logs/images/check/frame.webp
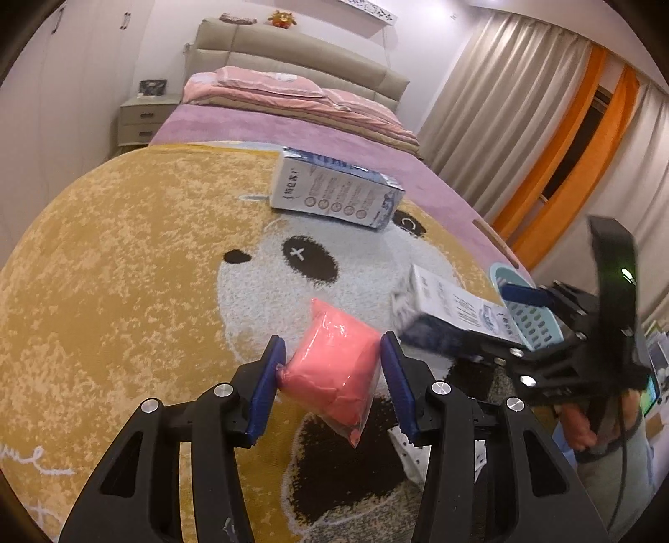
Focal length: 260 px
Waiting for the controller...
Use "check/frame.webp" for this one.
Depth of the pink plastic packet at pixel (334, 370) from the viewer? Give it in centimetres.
10.4 cm.

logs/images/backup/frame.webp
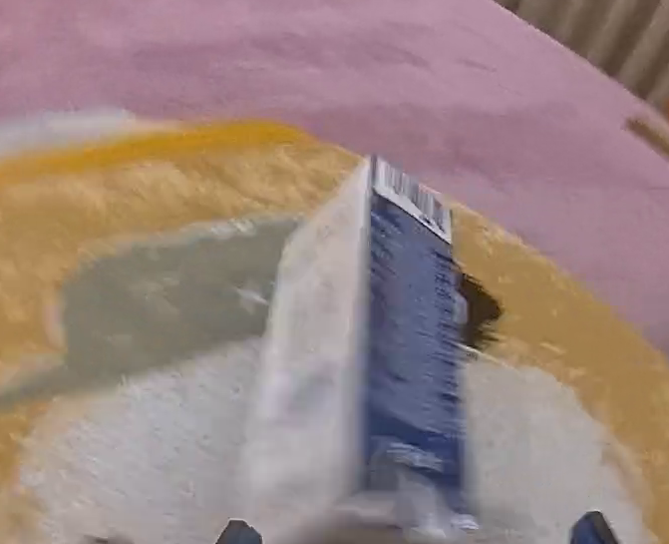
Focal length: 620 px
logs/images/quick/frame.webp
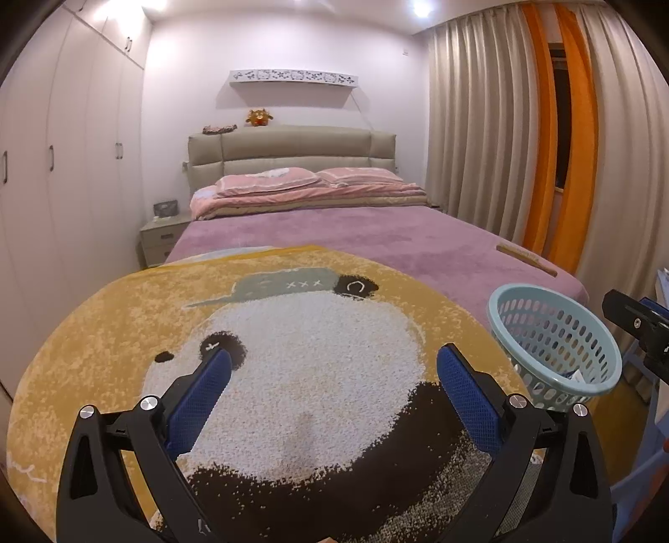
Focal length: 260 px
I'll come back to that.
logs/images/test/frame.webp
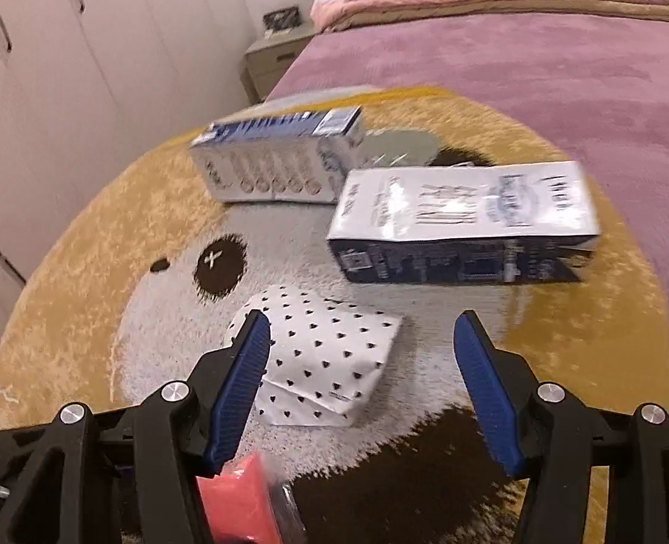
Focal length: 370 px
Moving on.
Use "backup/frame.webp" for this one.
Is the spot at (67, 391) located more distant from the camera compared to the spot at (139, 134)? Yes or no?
No.

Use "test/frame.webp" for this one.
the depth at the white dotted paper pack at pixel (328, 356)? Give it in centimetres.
17.1 cm.

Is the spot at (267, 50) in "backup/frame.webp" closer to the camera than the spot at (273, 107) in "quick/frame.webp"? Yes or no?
Yes.

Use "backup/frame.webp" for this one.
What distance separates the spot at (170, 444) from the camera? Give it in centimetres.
18.0 cm.

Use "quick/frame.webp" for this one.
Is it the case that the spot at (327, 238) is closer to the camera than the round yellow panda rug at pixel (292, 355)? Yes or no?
No.

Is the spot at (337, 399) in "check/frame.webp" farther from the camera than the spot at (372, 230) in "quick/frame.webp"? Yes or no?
No.

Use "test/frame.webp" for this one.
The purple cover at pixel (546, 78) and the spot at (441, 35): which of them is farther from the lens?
The spot at (441, 35).

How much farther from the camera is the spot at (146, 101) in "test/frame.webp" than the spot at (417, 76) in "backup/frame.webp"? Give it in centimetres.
28.6 cm.

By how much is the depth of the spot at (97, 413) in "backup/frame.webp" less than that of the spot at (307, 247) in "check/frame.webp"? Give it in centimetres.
4.7 cm.

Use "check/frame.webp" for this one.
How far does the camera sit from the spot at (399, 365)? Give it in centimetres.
9.2 cm.

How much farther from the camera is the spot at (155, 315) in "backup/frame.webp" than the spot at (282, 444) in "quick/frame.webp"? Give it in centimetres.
7.0 cm.

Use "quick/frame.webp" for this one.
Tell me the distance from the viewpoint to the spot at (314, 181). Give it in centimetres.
160.5 cm.

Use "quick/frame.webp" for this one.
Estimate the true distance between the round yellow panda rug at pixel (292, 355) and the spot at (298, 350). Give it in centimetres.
0.9 cm.

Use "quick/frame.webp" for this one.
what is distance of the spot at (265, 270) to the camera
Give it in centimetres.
34.9 cm.

